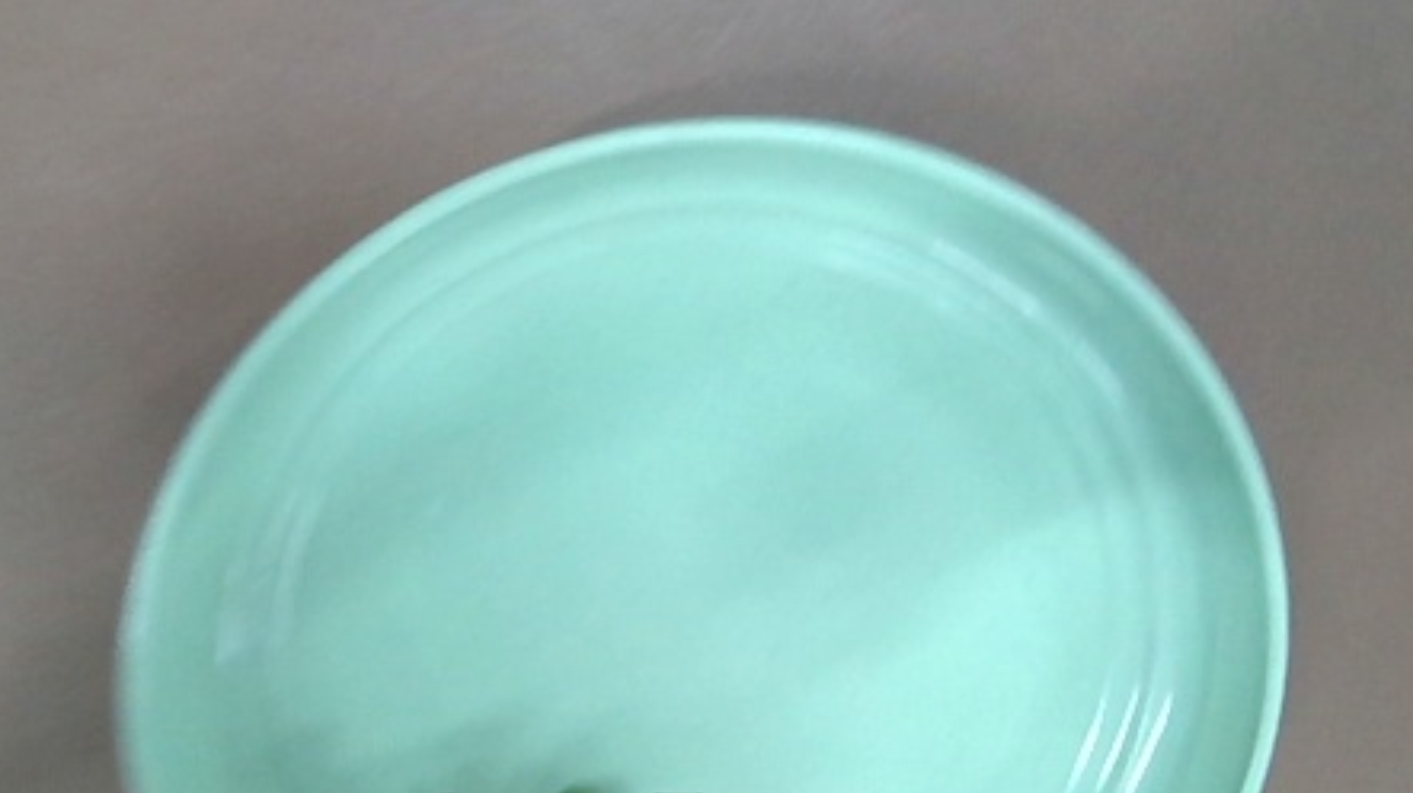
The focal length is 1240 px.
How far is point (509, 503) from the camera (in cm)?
22.4
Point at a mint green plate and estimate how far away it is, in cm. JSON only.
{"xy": [759, 465], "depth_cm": 22.5}
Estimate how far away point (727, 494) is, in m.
0.226
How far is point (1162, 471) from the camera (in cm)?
22.1
